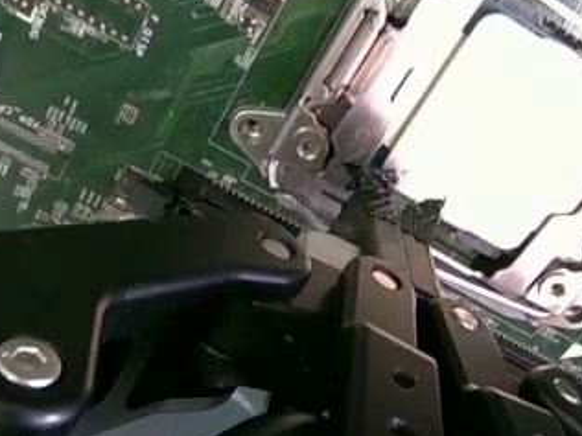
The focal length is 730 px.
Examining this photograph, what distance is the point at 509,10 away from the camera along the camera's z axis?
14.7 cm

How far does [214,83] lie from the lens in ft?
0.539

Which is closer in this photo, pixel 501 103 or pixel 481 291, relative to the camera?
pixel 501 103

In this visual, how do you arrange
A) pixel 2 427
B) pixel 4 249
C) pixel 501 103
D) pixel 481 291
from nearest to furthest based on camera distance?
pixel 2 427 → pixel 4 249 → pixel 501 103 → pixel 481 291

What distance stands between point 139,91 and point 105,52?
10 mm

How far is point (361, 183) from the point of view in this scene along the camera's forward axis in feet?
0.526

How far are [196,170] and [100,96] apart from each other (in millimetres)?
26

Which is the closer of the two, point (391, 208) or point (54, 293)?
point (54, 293)

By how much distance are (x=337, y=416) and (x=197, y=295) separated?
0.027 metres

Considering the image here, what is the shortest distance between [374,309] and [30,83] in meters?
0.102

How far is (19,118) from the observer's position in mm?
171

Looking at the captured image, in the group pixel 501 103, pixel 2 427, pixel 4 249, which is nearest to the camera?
pixel 2 427

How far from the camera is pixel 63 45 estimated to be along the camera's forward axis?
0.163m

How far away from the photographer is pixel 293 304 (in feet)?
0.362

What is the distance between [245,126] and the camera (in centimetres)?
16.8

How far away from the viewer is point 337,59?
0.506 feet

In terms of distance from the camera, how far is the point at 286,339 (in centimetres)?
10.8

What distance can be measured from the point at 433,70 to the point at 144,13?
2.43 inches

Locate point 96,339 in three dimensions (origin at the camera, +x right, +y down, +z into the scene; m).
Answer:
(-0.021, 0.013, 0.080)

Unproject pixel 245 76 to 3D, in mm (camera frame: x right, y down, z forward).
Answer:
(-10, -31, 163)

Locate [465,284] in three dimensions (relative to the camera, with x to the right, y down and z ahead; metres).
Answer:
(0.043, 0.016, 0.177)

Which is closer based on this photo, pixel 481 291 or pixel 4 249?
pixel 4 249
